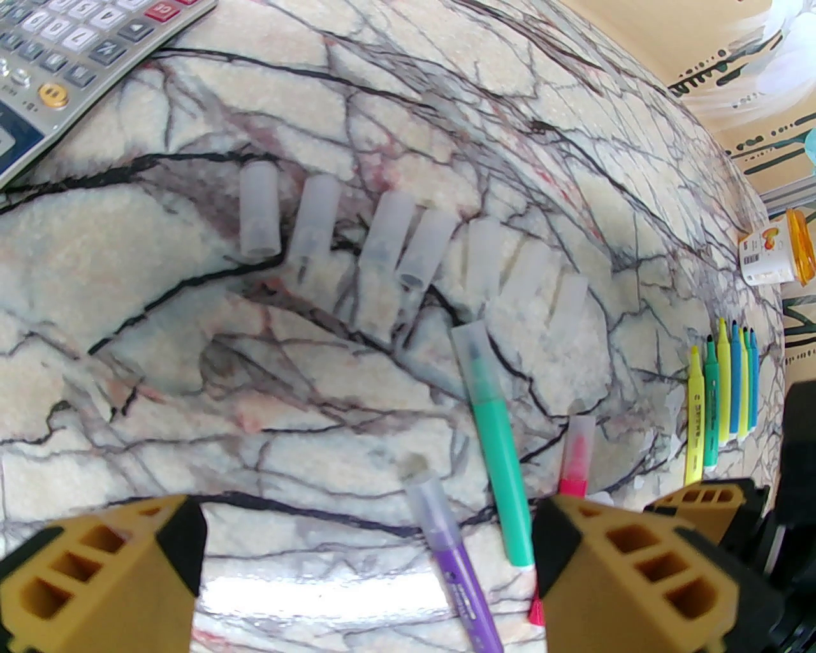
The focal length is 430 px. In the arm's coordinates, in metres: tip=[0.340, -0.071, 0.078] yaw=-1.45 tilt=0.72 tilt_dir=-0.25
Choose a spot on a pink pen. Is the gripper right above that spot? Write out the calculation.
Pink pen: at (576, 459)
Going straight down, the gripper lands at: (293, 463)
Error right in the image ≈ 0.151 m
Error up in the image ≈ -0.013 m
Image right, in the arm's axes = (cos(yaw), sin(yaw)) = (cos(-1.45), sin(-1.45)) = (0.121, -0.993)
Image up, in the arm's axes = (-sin(yaw), cos(yaw)) = (0.993, 0.121)
Move = error right × image right + error up × image up = 0.151 × (0.121, -0.993) + (-0.013) × (0.993, 0.121) = (0.005, -0.152) m
Goal = tip + move = (0.340, -0.071) + (0.005, -0.152) = (0.345, -0.223) m
Distance to move = √(0.005² + (-0.152)²) = 0.152 m
Lined up (within 0.02 m)? 0.152 ≥ 0.02, so no
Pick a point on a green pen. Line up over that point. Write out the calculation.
Green pen: at (472, 343)
Going straight down, the gripper lands at: (293, 463)
Error right in the image ≈ 0.075 m
Error up in the image ≈ 0.049 m
Image right, in the arm's axes = (cos(yaw), sin(yaw)) = (cos(-1.45), sin(-1.45)) = (0.121, -0.993)
Image up, in the arm's axes = (-sin(yaw), cos(yaw)) = (0.993, 0.121)
Move = error right × image right + error up × image up = 0.075 × (0.121, -0.993) + 0.049 × (0.993, 0.121) = (0.058, -0.069) m
Goal = tip + move = (0.340, -0.071) + (0.058, -0.069) = (0.398, -0.140) m
Distance to move = √(0.058² + (-0.069)²) = 0.090 m
Lined up before the move (within 0.02 m)? 0.090 ≥ 0.02, so no
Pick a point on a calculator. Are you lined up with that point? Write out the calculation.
Calculator: at (64, 51)
Going straight down, the gripper lands at: (293, 463)
Error right in the image ≈ -0.127 m
Error up in the image ≈ 0.168 m
Image right, in the arm's axes = (cos(yaw), sin(yaw)) = (cos(-1.45), sin(-1.45)) = (0.121, -0.993)
Image up, in the arm's axes = (-sin(yaw), cos(yaw)) = (0.993, 0.121)
Move = error right × image right + error up × image up = -0.127 × (0.121, -0.993) + 0.168 × (0.993, 0.121) = (0.151, 0.146) m
Goal = tip + move = (0.340, -0.071) + (0.151, 0.146) = (0.491, 0.075) m
Distance to move = √(0.151² + 0.146²) = 0.210 m
Lined up (within 0.02 m)? 0.210 ≥ 0.02, so no
